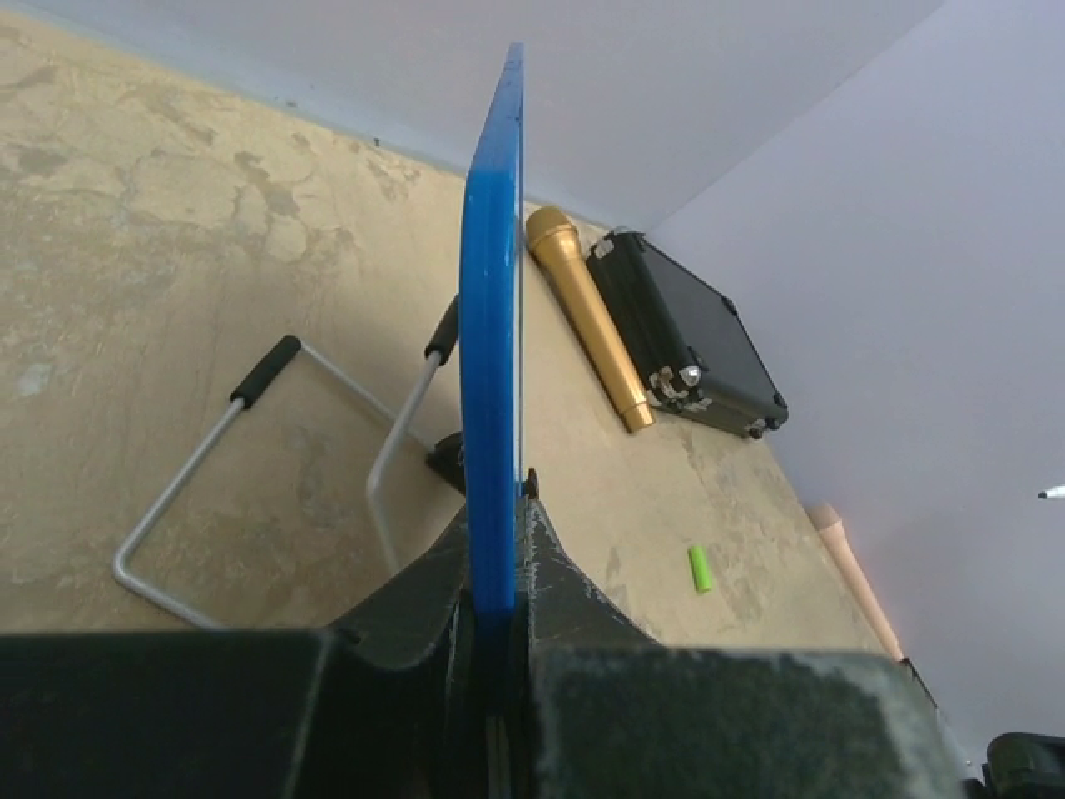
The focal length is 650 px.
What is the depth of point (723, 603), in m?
0.57
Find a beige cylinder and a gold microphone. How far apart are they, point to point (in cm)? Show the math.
Beige cylinder: at (826, 520), depth ~ 90.9 cm
Gold microphone: at (553, 237), depth ~ 61.5 cm
Gap across the image ~ 50.4 cm
Depth gap = 90.9 - 61.5 = 29.4 cm
Straight-line distance = sqrt(gap across the image**2 + depth gap**2) = sqrt(50.4**2 + 29.4**2) = 58.3 cm
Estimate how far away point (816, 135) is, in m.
0.92
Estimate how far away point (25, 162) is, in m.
0.28
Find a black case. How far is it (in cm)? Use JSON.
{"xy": [701, 367], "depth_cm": 64.6}
